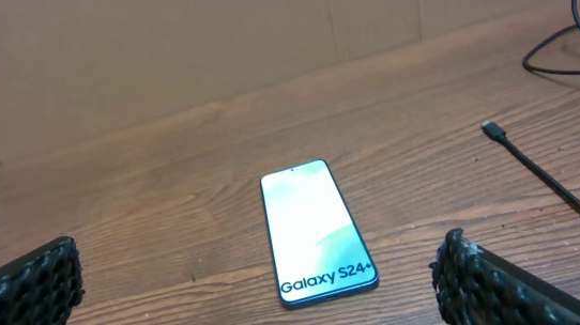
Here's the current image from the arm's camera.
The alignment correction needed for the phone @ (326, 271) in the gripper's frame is 6.0 centimeters to the right and 13.9 centimeters down.
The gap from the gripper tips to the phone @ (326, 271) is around 19.4 centimeters.
